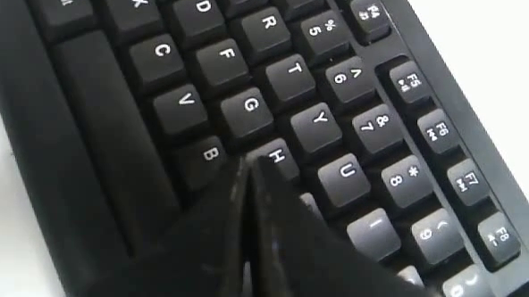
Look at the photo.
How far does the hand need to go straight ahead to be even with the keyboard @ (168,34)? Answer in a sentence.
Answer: The along-axis distance from the fingertips to the keyboard @ (168,34) works out to 43 mm.
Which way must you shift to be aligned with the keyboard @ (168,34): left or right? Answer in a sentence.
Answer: For alignment with the keyboard @ (168,34), the direction of travel is left.
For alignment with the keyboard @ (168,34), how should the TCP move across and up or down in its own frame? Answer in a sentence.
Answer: To line the gripper up with the keyboard @ (168,34) in its own frame, it should move 26 mm to the left and 39 mm up.
